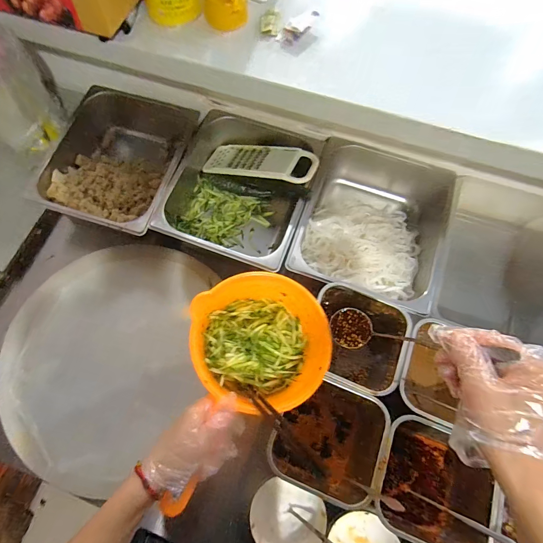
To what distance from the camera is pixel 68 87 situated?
81.9 cm

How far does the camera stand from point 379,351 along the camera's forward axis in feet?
2.04

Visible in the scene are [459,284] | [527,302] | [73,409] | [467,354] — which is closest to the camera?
[467,354]

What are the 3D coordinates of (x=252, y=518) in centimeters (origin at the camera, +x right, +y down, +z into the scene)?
(-3.0, 37.4, 46.0)

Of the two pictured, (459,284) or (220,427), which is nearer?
(220,427)

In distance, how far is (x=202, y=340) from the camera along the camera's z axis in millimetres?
449

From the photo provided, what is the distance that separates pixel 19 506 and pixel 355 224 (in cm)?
161.6

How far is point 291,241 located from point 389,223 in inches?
9.19

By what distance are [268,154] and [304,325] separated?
1.290 ft

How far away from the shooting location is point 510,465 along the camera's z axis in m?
0.26

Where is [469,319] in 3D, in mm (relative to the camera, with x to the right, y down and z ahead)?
(417, 108, 740)

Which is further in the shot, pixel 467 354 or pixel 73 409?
pixel 73 409

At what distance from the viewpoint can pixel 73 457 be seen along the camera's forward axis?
0.51 metres

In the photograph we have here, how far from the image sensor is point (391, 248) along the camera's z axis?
673 mm

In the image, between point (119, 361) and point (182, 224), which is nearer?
point (119, 361)

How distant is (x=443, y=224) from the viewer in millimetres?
672

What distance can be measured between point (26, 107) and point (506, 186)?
3.190 feet

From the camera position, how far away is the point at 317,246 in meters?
0.65

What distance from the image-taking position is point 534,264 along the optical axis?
27.60 inches

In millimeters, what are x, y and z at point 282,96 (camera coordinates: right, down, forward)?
(16, -356, 701)

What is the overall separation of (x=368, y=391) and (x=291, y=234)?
302 mm

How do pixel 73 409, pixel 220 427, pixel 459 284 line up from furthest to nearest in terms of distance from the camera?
pixel 459 284
pixel 73 409
pixel 220 427

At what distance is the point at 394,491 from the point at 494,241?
1.825ft
